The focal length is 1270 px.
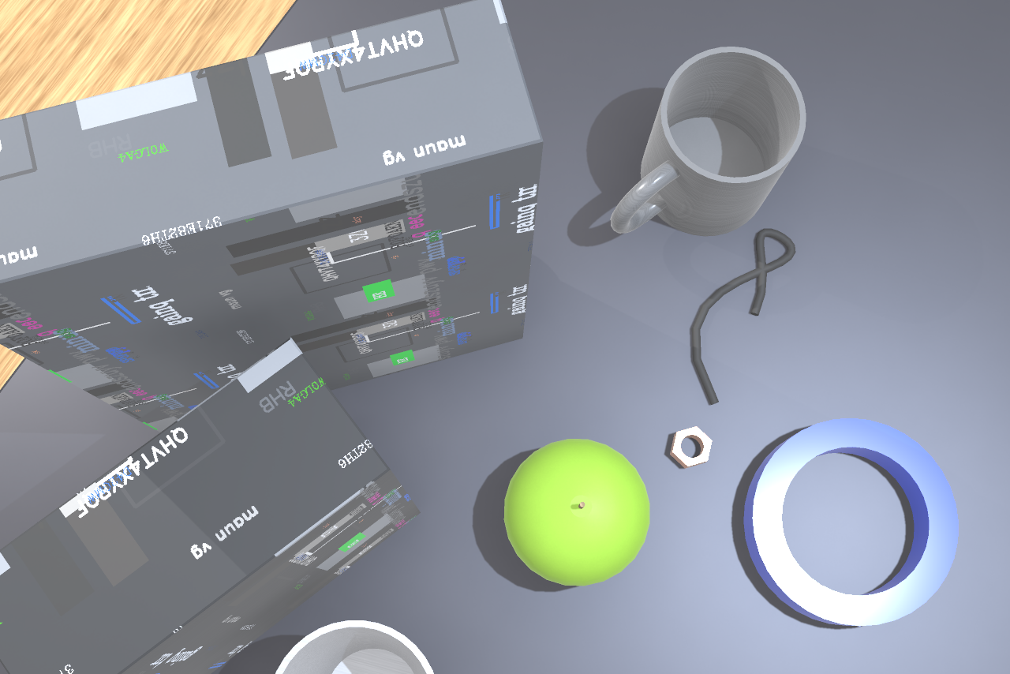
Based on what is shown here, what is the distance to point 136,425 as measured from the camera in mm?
688

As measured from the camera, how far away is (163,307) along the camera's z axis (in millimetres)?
468

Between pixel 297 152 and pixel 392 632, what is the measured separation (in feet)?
0.838

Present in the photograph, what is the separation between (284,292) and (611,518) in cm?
21.1

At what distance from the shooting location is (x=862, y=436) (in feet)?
2.185

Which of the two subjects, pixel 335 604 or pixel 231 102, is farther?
pixel 335 604

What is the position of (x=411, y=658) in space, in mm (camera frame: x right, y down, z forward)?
(-44, 153, 607)

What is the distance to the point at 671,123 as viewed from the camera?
71.8 centimetres

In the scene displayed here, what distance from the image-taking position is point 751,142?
2.367 feet

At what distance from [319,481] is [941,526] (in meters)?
0.347

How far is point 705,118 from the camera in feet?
2.376

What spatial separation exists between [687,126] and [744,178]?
106 millimetres

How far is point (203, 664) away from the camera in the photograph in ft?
1.986

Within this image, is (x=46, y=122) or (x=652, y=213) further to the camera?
(x=652, y=213)

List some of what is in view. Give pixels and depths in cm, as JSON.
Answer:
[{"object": "mug", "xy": [722, 136], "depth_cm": 72.2}, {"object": "nut", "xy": [701, 439], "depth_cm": 68.0}]

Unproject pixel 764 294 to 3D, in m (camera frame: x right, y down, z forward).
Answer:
(0.143, -0.023, 0.703)

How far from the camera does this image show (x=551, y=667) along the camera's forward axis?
66.3cm

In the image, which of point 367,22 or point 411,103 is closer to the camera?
point 411,103
